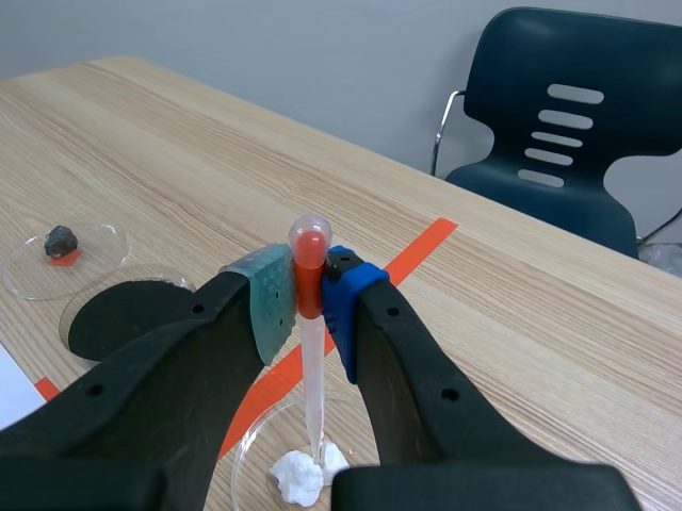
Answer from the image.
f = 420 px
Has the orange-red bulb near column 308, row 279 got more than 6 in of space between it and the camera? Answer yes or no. no
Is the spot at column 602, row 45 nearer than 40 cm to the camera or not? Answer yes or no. no
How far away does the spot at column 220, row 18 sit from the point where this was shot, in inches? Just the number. 37
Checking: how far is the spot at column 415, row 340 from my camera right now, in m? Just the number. 0.08
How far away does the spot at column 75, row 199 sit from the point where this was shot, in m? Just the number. 0.40
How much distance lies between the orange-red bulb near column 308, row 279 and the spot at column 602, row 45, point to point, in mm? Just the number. 938
